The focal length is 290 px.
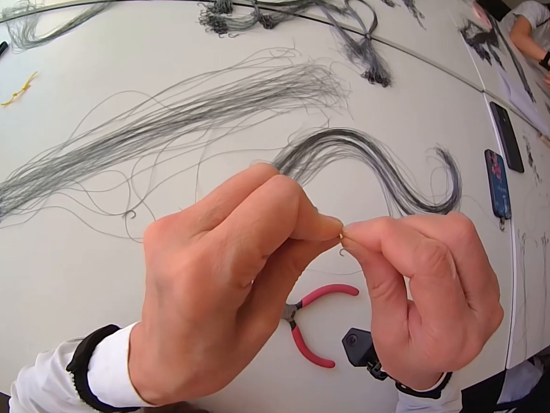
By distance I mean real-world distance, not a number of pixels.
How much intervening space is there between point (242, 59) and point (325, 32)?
0.535 ft

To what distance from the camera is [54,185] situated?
0.859ft

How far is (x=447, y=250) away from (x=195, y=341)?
0.096 metres

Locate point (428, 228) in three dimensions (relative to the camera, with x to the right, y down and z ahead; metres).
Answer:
(0.058, 0.007, 0.099)

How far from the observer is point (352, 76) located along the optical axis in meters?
0.401

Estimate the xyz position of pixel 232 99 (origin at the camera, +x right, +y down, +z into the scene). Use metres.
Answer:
(-0.050, -0.132, 0.340)

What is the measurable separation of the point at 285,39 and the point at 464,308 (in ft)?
1.387

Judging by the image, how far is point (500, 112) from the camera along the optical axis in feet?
1.695

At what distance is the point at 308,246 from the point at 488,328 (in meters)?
0.087

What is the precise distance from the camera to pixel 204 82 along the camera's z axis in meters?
0.339

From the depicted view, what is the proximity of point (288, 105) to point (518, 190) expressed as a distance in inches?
21.32

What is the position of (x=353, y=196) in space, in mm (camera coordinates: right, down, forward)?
(124, -16, 450)

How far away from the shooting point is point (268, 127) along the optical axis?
13.61 inches

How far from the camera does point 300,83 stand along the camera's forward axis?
372 millimetres

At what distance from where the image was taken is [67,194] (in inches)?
10.43

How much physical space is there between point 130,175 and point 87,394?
22.9cm

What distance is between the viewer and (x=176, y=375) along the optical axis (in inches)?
3.87

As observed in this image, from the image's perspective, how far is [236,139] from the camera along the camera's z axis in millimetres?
329
